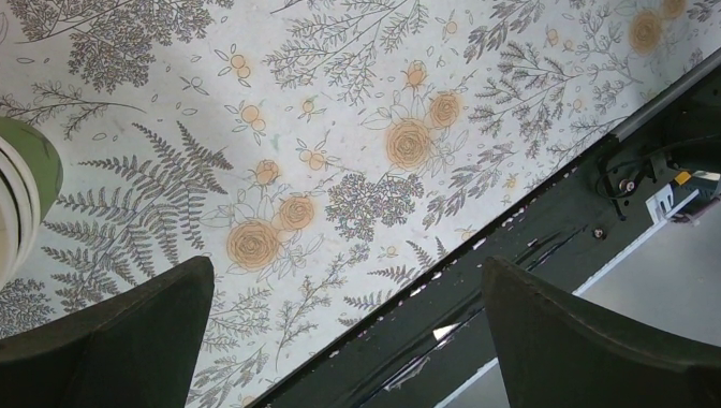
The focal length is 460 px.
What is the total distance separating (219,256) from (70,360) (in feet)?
0.922

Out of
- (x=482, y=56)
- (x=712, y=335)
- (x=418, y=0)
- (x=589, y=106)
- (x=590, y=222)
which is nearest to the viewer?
(x=418, y=0)

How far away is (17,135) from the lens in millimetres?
252

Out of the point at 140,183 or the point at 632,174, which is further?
the point at 632,174

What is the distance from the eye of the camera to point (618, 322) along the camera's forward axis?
91 mm

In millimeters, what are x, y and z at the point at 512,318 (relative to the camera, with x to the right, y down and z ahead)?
(40, 30, 123)

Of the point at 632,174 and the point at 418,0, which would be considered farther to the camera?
the point at 632,174

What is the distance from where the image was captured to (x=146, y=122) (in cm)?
30.9

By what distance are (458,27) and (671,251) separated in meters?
0.363

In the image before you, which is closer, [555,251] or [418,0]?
[418,0]

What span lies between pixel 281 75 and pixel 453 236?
203 mm

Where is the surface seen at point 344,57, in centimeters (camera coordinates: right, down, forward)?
(-1.2, -10.9, 34.4)

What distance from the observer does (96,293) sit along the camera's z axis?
1.064 feet

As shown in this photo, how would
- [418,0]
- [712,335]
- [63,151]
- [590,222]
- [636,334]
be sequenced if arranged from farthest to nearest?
[712,335] > [590,222] > [418,0] > [63,151] > [636,334]

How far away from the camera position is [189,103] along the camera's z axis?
0.315 meters

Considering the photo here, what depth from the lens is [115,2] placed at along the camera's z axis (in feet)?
0.941

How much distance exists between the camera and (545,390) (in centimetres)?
10.2

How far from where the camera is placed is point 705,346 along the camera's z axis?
0.256 feet

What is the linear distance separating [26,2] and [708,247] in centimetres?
68.4

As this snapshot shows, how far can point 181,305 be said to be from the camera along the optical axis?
12.0 centimetres

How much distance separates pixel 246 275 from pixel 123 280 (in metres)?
0.087

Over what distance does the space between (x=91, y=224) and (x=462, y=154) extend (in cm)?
29.1

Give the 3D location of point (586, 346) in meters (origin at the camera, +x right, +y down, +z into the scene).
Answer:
(0.041, 0.026, 0.084)
